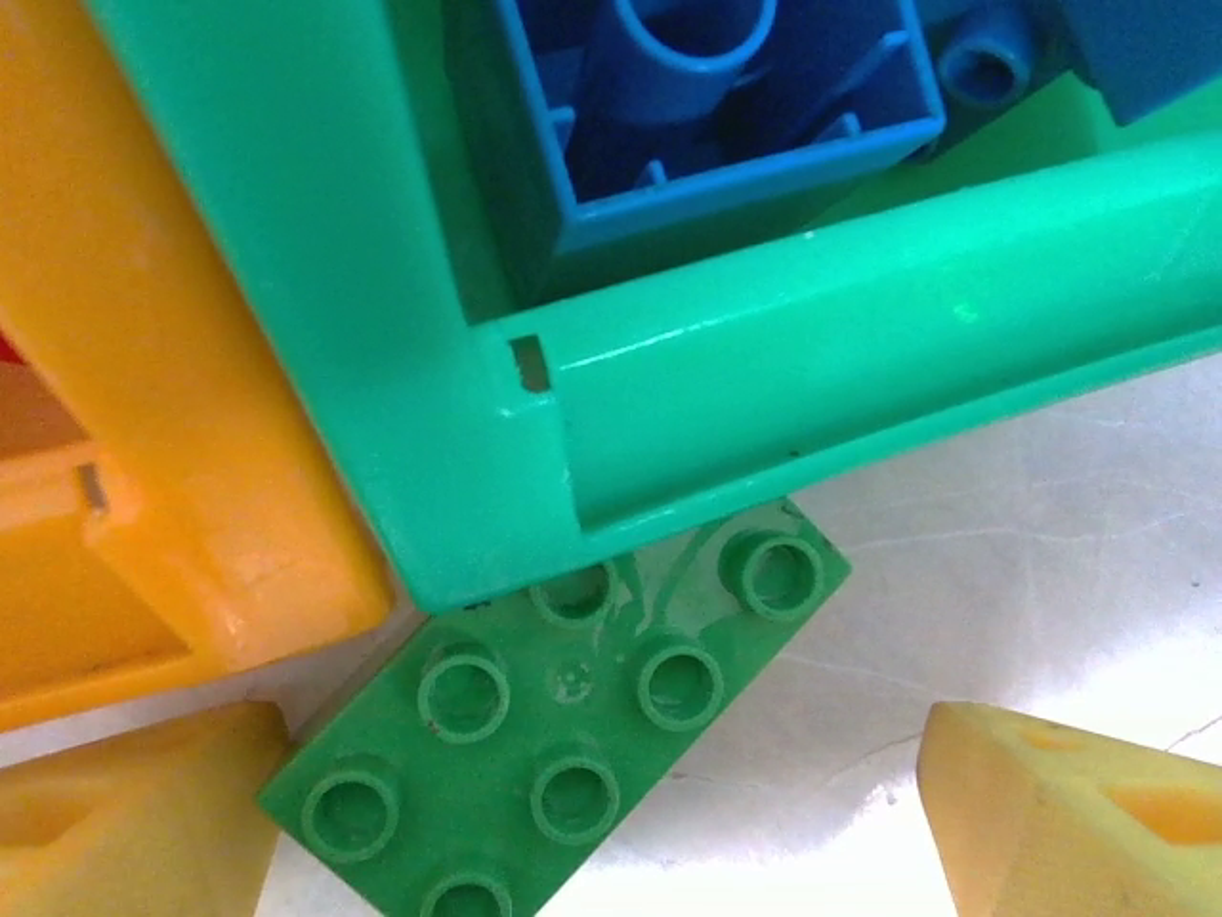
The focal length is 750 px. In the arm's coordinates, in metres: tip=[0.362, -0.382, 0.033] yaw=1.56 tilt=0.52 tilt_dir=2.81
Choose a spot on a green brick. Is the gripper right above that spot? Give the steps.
Green brick: pixel (554, 736)
Where the gripper would land: (606, 744)
Error right in the picture ≈ -0.007 m
Error up in the picture ≈ 0.005 m
Picture right, in the arm's axes = (cos(yaw), sin(yaw)) = (cos(1.56), sin(1.56)) = (0.011, 1.000)
Picture up, in the arm's axes = (-sin(yaw), cos(yaw)) = (-1.000, 0.011)
Move = error right · picture right + error up · picture up = -0.007 · (0.011, 1.000) + 0.005 · (-1.000, 0.011) = (-0.005, -0.007) m
New position = tip + move = (0.362, -0.382) + (-0.005, -0.007) = (0.357, -0.389) m
Distance to move = √((-0.005)² + (-0.007)²) = 0.009 m
Lined up (within 0.02 m)? 0.009 < 0.02, so yes
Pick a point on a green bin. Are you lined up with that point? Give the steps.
Green bin: pixel (821, 306)
Where the gripper would land: (606, 744)
Error right in the picture ≈ 0.012 m
Error up in the picture ≈ 0.045 m
Picture right, in the arm's axes = (cos(yaw), sin(yaw)) = (cos(1.56), sin(1.56)) = (0.011, 1.000)
Picture up, in the arm's axes = (-sin(yaw), cos(yaw)) = (-1.000, 0.011)
Move = error right · picture right + error up · picture up = 0.012 · (0.011, 1.000) + 0.045 · (-1.000, 0.011) = (-0.045, 0.012) m
New position = tip + move = (0.362, -0.382) + (-0.045, 0.012) = (0.317, -0.370) m
Distance to move = √((-0.045)² + 0.012²) = 0.047 m
Lined up (within 0.02 m)? 0.047 ≥ 0.02, so no
